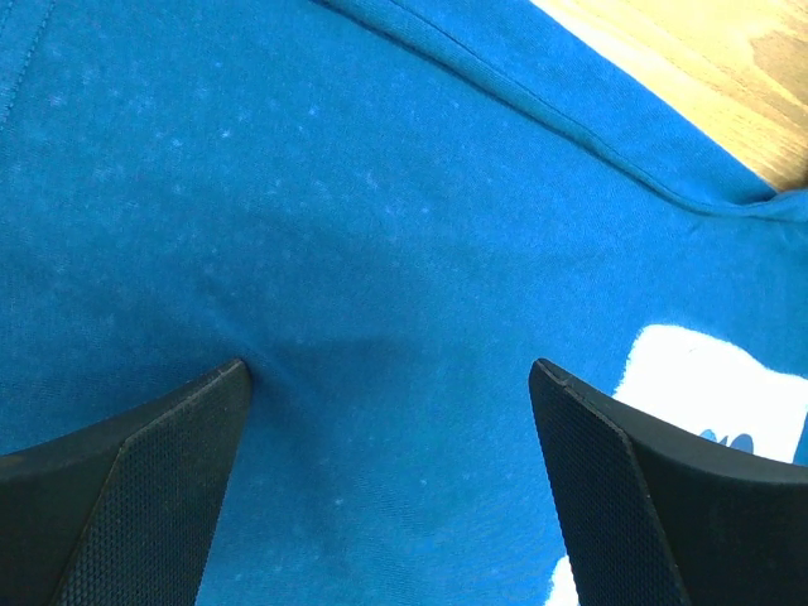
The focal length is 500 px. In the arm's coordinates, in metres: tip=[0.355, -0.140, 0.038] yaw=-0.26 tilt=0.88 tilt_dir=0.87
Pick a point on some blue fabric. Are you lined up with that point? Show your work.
Blue fabric: pixel (388, 202)
Where the gripper would land if lowered straight down: (358, 358)
Error right in the image: about 0.011 m
Error up in the image: about 0.053 m
Image right, in the arm's axes = (cos(yaw), sin(yaw)) = (cos(-0.26), sin(-0.26)) = (0.966, -0.257)
Image up, in the arm's axes = (-sin(yaw), cos(yaw)) = (0.257, 0.966)
Move = error right * image right + error up * image up = 0.011 * (0.966, -0.257) + 0.053 * (0.257, 0.966) = (0.024, 0.048) m
New position = tip + move = (0.355, -0.140) + (0.024, 0.048) = (0.379, -0.092) m
Length of the move = sqrt(0.024^2 + 0.048^2) = 0.054 m
Lined up (within 0.02 m)? 0.054 >= 0.02, so no
